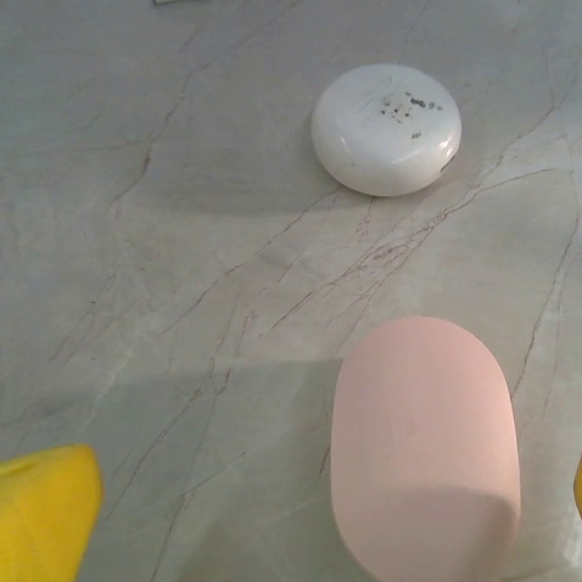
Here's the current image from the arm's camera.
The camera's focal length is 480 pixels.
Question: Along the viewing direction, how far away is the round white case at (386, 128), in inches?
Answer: 5.9 in

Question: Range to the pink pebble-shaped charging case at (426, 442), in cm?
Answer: 10.2 cm

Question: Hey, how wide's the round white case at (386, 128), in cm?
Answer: 4.9 cm

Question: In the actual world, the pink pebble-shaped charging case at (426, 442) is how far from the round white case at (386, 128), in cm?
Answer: 9.5 cm

